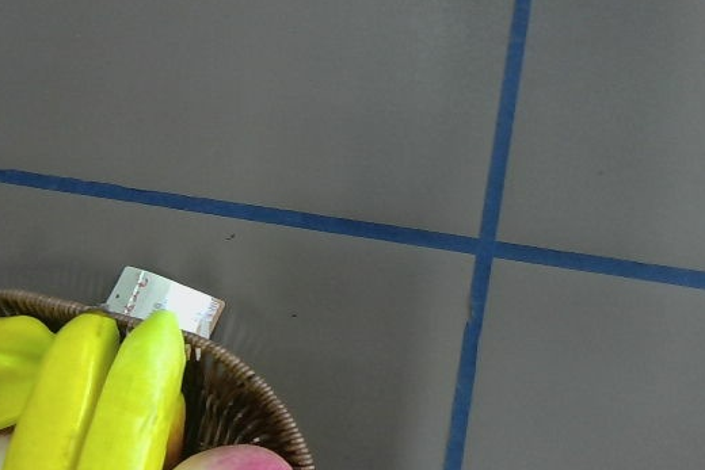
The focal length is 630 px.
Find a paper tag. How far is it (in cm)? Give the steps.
Position in the image: (143, 293)
Endpoints: (115, 287), (219, 316)
Size in pixels = sqrt((219 - 115)^2 + (316 - 287)^2) = 108 px
Physical size ≈ 7.1 cm
Distance = focal length * physical size / size in pixels = 630 * 7.1 / 108 = 41.4 cm
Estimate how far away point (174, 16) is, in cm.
42.3
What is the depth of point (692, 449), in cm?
35.2
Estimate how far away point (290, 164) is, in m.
0.401
